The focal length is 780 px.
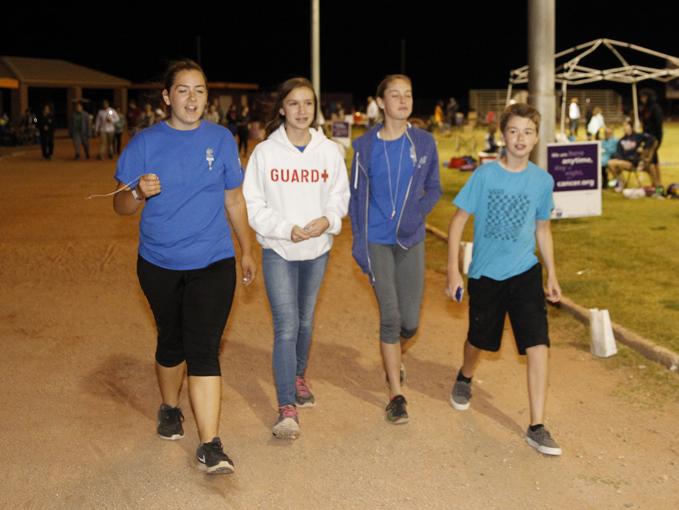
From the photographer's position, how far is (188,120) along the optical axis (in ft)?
13.7

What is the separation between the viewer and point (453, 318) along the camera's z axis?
7.60m

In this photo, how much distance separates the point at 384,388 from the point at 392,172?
167 cm

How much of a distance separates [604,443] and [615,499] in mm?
736

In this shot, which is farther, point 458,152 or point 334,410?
point 458,152

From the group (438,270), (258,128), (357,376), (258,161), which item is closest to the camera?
(258,161)

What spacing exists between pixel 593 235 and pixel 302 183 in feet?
26.9

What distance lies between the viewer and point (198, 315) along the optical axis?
170 inches

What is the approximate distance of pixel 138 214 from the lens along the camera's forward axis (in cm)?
1384

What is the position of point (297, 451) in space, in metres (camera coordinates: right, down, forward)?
(-0.24, 1.14, 4.54)

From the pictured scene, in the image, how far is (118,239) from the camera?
38.1 ft

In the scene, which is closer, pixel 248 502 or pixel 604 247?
pixel 248 502

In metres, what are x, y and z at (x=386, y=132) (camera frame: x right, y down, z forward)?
(0.30, -0.78, 4.99)

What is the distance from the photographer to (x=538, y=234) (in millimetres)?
4844

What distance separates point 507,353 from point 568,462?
2.11 meters

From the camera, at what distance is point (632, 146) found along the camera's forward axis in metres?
16.7

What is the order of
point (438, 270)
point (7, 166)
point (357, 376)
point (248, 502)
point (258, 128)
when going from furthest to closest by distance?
point (258, 128)
point (7, 166)
point (438, 270)
point (357, 376)
point (248, 502)

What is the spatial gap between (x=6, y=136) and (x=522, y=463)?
33.2 m

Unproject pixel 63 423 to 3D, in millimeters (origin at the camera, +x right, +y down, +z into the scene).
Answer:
(-1745, 1066, 4931)

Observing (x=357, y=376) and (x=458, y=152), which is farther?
(x=458, y=152)

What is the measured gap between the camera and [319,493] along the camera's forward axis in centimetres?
401

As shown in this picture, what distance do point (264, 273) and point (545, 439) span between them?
6.36 ft

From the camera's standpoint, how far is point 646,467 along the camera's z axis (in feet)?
14.2
